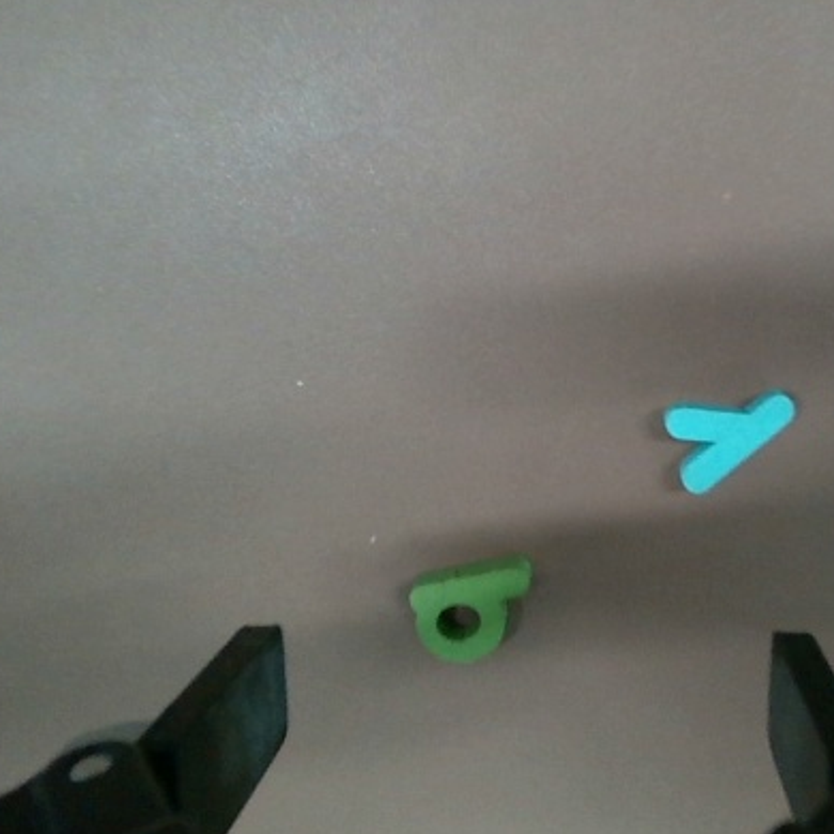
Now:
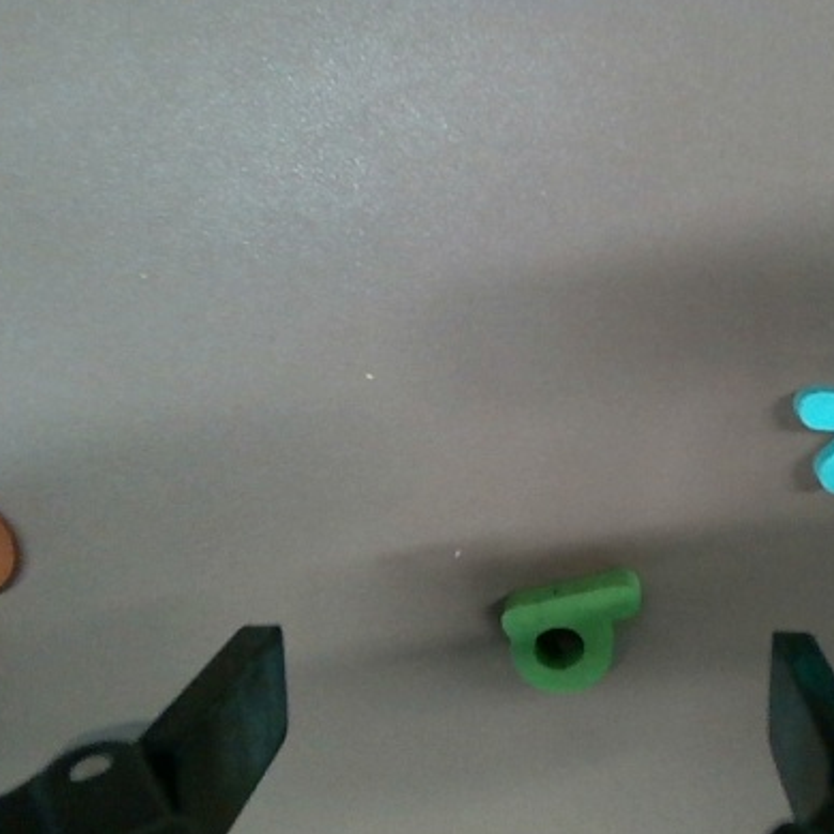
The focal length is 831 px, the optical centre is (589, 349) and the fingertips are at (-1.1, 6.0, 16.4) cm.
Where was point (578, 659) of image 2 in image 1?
[475, 632]
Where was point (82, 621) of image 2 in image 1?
[29, 596]
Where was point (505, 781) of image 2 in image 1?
[410, 741]
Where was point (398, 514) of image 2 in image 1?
[321, 504]
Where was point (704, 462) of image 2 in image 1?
[586, 465]
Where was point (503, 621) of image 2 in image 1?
[411, 598]
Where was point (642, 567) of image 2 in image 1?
[531, 554]
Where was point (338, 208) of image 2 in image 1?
[277, 237]
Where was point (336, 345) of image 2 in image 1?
[272, 355]
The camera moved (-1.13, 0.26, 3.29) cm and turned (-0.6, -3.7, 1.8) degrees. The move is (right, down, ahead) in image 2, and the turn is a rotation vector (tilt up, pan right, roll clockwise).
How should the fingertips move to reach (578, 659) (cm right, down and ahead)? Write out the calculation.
In image 1: (475, 632)
Lens distortion: small
Without the rotation = (475, 632) rotated by (0.6, 3.7, -1.8) degrees = (538, 623)
Parallax in x = 538 - 578 = -40 px
Pixels from centre = 538 - 589 = -51 px
Depth = (focal length · move right - pixels from centre · move ahead) / parallax = (831 · (-1.13) - (-51) · 3.29) / (-40) = (-939.03 - (-167.79)) / (-40) = -771.24 / (-40) = 19.3 cm
Right of the camera = (x - centre x) · depth / focal length = (578 - 589) · 19.3 / 831 = -0.3 cm
Down from the camera = (y - centre y) · depth / focal length = (659 - 349) · 19.3 / 831 = 7.2 cm
Offset = (right, down, depth) - fingertips = (-0.3, 7.2, 19.3) - (-1.1, 6.0, 16.4) = (0.8, 1.2, 2.9) cm
If I closed now, would that point be between the fingertips? no
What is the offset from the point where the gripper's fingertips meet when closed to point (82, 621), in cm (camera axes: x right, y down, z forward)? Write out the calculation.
In image 1: (29, 596)
Lens distortion: small
Without the rotation = (29, 596) rotated by (0.6, 3.7, -1.8) degrees = (113, 593)
Parallax in x = 113 - 82 = 31 px
Pixels from centre = 113 - 589 = -476 px
Depth = (focal length · move right - pixels from centre · move ahead) / parallax = (831 · (-1.13) - (-476) · 3.29) / 31 = (-939.03 - (-1566.04)) / 31 = 627.01 / 31 = 20.2 cm
Right of the camera ≈ -12.5 cm
Down from the camera ≈ 6.7 cm
Offset = (right, down, depth) - fingertips = (-12.5, 6.7, 20.2) - (-1.1, 6.0, 16.4) = (-11.4, 0.7, 3.8) cm
If I closed now, would that point be between the fingertips? no
